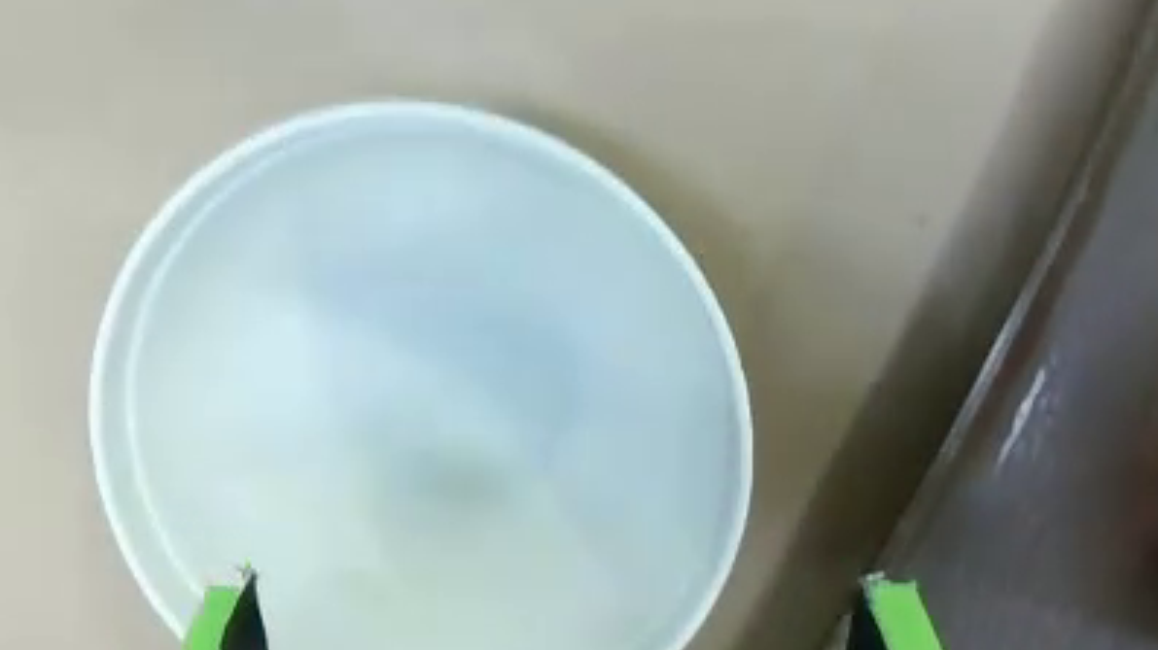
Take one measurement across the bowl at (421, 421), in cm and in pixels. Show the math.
True span ≈ 11.0 cm
Edges: (152, 219), (692, 631)
Span in the image = √((692 − 152)² + (631 − 219)²) = 679 px
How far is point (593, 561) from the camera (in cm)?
21.8
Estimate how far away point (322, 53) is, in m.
0.207
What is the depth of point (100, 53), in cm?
21.2
